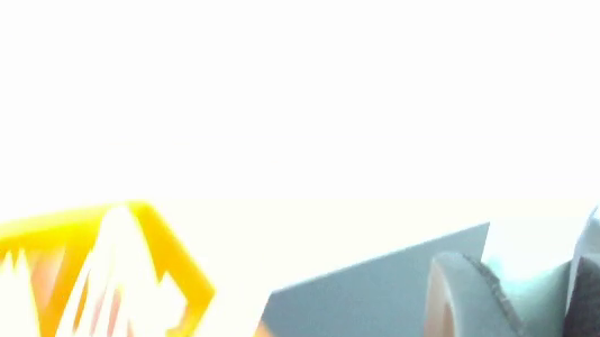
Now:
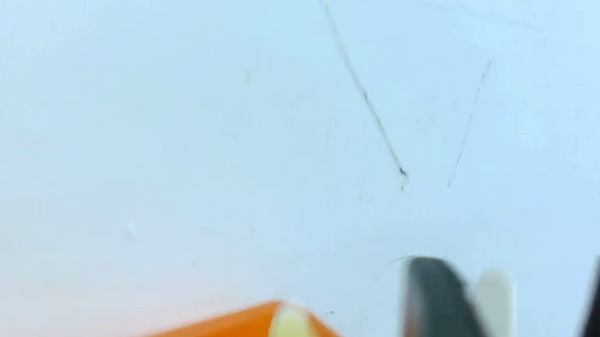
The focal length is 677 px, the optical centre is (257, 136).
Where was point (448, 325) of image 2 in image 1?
on the gripper
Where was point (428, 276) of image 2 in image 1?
on the gripper
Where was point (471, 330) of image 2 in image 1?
on the gripper
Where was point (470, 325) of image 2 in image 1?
on the gripper
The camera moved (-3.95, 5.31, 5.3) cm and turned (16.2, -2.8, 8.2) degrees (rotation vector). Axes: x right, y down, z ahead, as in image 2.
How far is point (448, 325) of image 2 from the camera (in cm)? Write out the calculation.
In image 1: it moves with the camera, so can't triangulate
Depth by eye ≈ 8.7 cm
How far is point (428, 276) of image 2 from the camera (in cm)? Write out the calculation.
In image 1: it moves with the camera, so can't triangulate
Depth by eye ≈ 10.2 cm
